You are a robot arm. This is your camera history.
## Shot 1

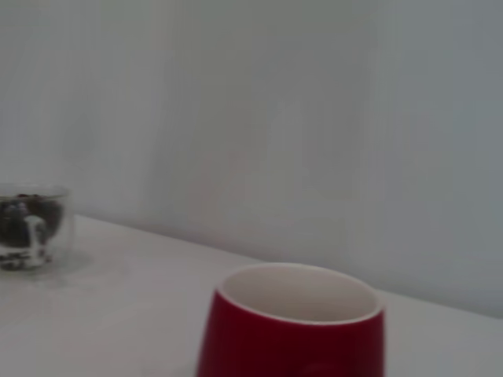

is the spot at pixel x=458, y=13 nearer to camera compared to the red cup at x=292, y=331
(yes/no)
no

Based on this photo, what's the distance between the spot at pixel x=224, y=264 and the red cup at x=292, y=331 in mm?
316

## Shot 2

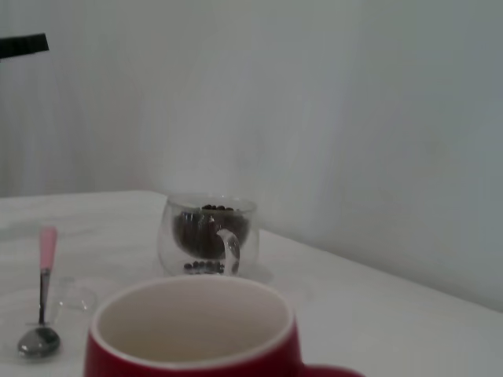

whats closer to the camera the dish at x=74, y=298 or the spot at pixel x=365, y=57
dish at x=74, y=298

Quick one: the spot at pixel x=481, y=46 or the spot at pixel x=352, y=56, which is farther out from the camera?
spot at pixel x=352, y=56

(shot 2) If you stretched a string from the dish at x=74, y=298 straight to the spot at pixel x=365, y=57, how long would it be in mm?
398

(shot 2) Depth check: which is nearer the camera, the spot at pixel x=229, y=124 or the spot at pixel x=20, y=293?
spot at pixel x=20, y=293

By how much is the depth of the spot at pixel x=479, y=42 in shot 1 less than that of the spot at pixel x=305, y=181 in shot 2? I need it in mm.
175

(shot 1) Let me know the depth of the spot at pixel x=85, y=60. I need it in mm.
662

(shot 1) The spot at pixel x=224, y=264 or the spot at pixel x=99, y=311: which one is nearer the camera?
spot at pixel x=99, y=311

